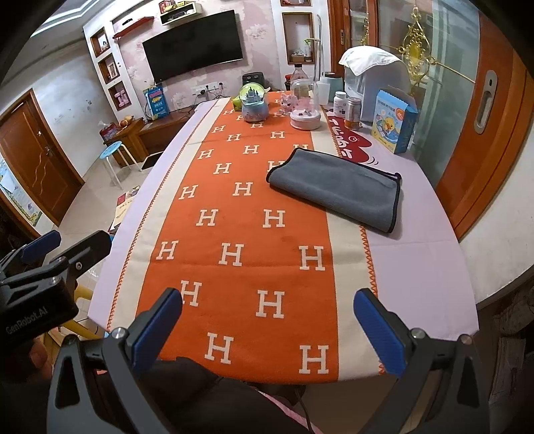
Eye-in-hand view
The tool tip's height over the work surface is 20.3cm.
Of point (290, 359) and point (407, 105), point (407, 105) is higher.
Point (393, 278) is 0.0cm above the work surface.
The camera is 32.9cm above the work surface.
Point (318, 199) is 1.7cm above the work surface.
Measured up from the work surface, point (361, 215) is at 1.9cm.
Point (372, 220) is 2.0cm above the work surface.
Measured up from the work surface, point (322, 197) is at 2.1cm.
